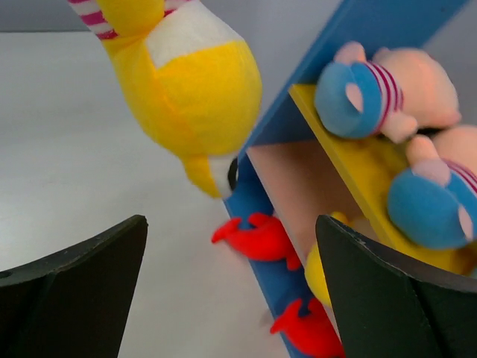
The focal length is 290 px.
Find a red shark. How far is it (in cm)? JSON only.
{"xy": [265, 242], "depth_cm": 48.5}
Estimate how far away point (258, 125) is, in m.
0.442
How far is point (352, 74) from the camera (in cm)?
29.5
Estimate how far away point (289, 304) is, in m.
0.456
